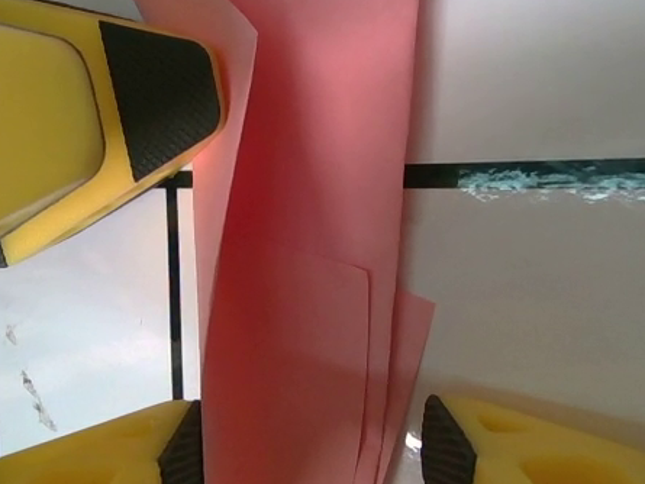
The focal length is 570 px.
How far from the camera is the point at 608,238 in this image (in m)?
0.079

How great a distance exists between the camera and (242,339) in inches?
4.49

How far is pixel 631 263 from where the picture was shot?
78mm

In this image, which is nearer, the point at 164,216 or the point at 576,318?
the point at 576,318

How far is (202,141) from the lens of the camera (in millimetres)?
103

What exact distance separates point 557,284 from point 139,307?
9.9 cm

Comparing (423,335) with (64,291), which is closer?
(423,335)

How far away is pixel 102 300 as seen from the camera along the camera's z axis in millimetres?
151

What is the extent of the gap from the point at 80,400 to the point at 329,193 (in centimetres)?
10.8

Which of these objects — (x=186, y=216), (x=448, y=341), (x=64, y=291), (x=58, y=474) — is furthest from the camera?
(x=64, y=291)

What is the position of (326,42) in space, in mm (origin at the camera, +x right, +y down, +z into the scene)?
(1, -34, 97)

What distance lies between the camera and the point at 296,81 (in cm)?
10.1

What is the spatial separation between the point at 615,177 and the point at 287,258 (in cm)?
5.5

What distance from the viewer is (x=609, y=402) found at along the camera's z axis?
0.266 ft

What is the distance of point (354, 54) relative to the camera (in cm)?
9.5

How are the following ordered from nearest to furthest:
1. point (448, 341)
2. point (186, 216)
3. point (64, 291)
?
1. point (448, 341)
2. point (186, 216)
3. point (64, 291)

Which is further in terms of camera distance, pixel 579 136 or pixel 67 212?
pixel 67 212

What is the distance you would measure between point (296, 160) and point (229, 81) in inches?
0.82

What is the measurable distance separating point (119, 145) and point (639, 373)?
8.7 cm

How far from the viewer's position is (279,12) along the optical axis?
10.2 centimetres

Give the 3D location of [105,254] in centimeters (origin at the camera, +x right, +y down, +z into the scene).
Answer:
(-5.7, 0.3, 14.9)

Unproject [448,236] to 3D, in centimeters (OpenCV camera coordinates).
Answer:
(2.0, -0.1, 9.3)
